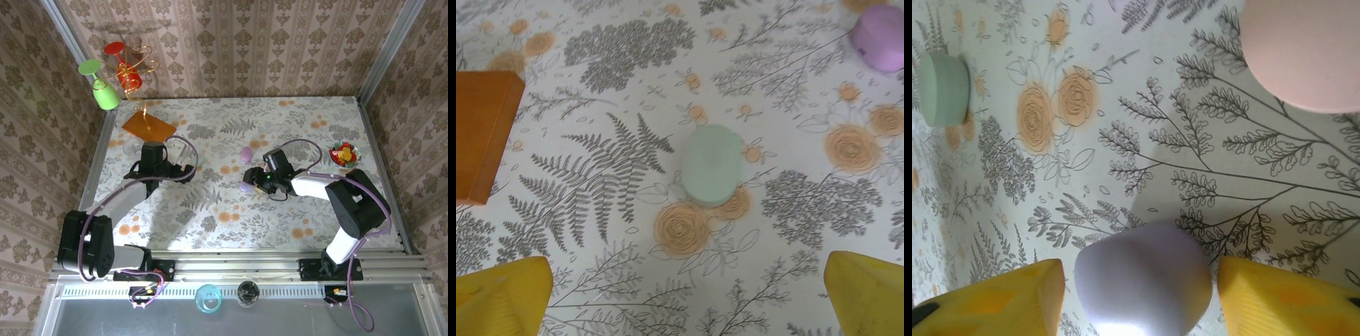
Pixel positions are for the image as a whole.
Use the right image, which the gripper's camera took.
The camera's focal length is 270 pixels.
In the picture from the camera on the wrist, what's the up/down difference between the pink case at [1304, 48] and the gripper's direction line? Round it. up: 7 centimetres
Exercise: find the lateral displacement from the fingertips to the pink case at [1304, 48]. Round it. right: 3 centimetres
